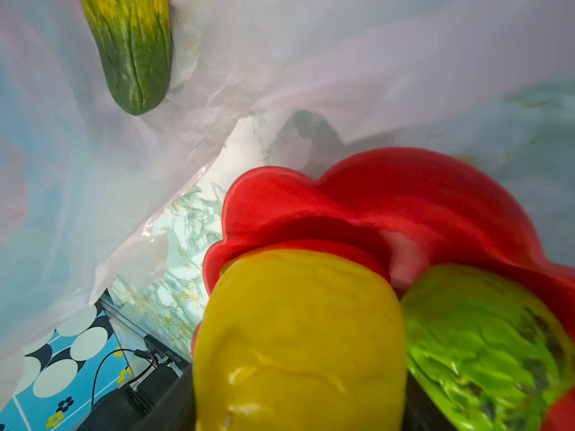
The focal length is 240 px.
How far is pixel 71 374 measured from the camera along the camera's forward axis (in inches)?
22.79

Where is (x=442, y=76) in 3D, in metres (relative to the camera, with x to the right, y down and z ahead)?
(0.075, -0.063, 0.117)

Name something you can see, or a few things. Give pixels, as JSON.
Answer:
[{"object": "bag", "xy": [165, 151]}]

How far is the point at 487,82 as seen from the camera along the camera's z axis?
110mm

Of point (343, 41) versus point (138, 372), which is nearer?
point (343, 41)

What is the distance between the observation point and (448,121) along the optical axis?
0.401 ft

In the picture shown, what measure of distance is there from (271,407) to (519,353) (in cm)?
9.2

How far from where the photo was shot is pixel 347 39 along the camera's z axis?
13.1 cm

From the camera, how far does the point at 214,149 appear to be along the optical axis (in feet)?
0.678

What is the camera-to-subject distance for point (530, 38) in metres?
0.099

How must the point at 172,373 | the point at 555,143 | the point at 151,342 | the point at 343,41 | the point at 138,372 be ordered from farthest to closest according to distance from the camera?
the point at 138,372 → the point at 151,342 → the point at 343,41 → the point at 555,143 → the point at 172,373

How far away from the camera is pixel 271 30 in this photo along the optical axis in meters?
0.148

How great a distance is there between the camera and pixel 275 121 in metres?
0.170

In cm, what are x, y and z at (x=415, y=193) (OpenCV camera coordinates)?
(5.7, -0.9, 10.8)

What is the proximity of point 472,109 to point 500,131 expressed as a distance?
0.016 m

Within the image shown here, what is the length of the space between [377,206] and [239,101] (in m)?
0.123

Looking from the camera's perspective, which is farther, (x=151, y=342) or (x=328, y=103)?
(x=151, y=342)

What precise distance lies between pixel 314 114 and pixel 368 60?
0.130ft
